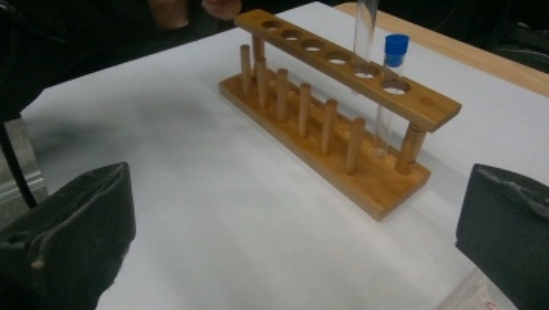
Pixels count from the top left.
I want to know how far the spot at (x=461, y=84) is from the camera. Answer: Roughly 41.4 cm
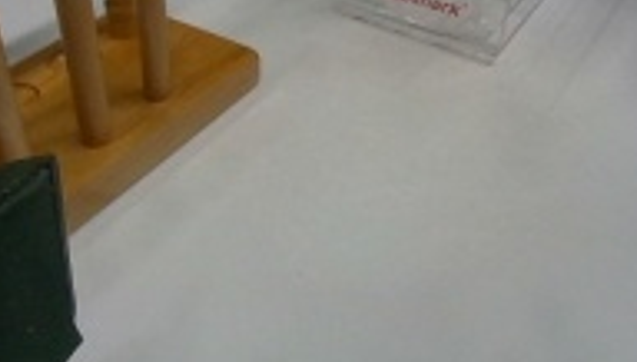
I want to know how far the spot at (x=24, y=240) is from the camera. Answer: Roughly 7.4 cm
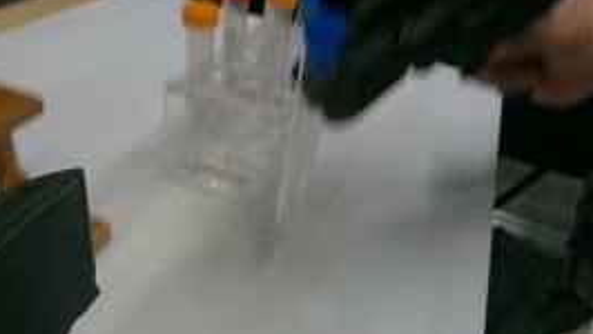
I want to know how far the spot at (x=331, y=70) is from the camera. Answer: Roughly 19.7 cm
